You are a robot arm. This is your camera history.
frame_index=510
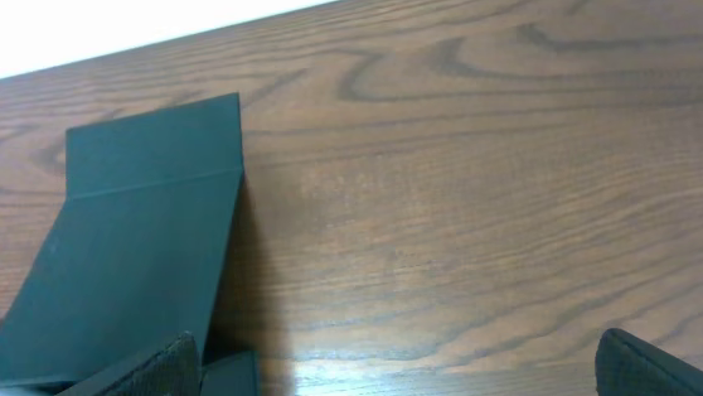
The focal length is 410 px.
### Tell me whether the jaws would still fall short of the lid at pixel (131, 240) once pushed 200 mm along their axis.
yes

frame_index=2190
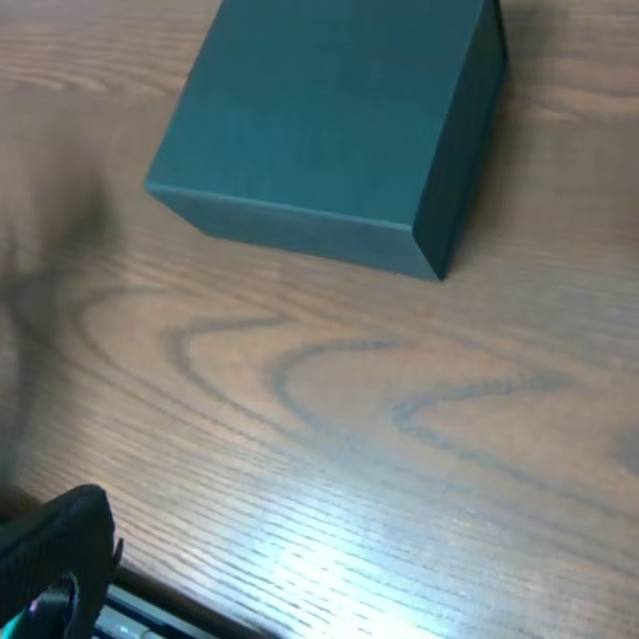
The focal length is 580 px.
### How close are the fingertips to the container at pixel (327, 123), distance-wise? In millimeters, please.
302 mm

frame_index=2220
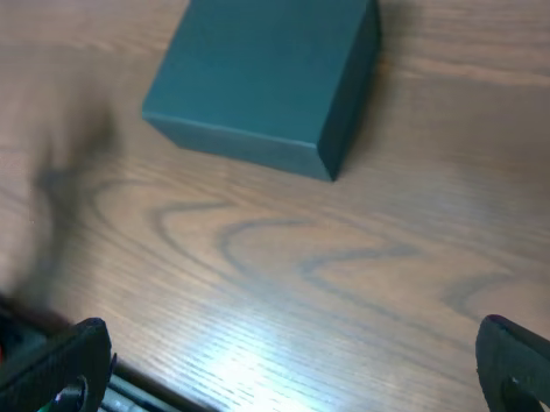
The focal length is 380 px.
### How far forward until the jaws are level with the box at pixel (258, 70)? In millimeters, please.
302 mm

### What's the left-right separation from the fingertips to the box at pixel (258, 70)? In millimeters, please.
30 mm left

